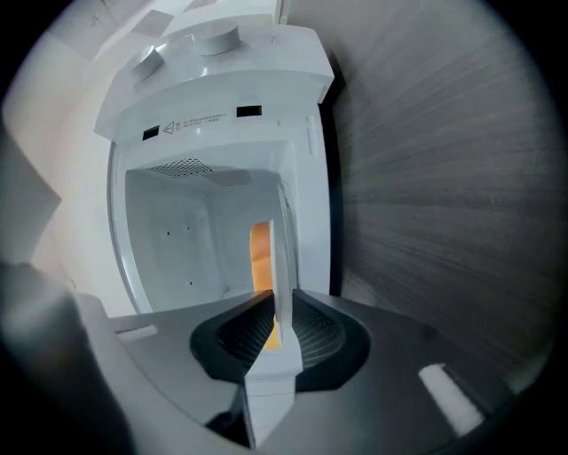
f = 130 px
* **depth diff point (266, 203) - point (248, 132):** 23 centimeters
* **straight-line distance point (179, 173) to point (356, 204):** 21 centimeters
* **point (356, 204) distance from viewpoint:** 11 centimeters
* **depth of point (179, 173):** 14 centimeters
